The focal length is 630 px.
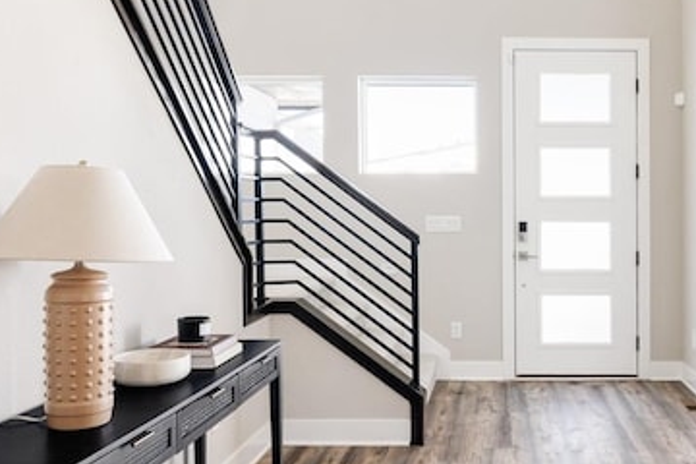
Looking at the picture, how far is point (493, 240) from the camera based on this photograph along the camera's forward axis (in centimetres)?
475

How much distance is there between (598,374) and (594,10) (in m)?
2.79

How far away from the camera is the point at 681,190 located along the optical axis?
4.48m

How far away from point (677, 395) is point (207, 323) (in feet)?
11.1

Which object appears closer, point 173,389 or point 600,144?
point 173,389

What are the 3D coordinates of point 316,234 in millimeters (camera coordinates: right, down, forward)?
(-223, 17, 4967)

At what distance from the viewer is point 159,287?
2613 mm

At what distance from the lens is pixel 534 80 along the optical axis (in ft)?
15.2

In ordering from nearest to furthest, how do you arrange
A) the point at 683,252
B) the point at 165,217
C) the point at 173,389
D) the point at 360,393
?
the point at 173,389 < the point at 165,217 < the point at 360,393 < the point at 683,252

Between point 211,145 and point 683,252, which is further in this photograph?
point 683,252

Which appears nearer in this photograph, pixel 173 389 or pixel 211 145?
pixel 173 389

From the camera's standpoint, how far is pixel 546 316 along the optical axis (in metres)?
4.72

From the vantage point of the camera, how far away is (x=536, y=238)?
4713 millimetres

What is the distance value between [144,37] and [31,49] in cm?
60

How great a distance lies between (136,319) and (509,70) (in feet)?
10.9

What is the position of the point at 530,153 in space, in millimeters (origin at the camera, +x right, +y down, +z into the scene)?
(1407, -602, 4679)

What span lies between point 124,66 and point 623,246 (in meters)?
3.71

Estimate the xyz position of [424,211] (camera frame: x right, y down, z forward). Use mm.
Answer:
(599, -158, 4833)

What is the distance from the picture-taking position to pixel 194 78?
120 inches

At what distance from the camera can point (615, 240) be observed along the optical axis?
4.61 metres

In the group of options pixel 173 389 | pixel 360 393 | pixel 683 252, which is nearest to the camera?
pixel 173 389

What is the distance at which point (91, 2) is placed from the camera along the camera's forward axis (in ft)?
7.17

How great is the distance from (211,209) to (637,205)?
3193mm
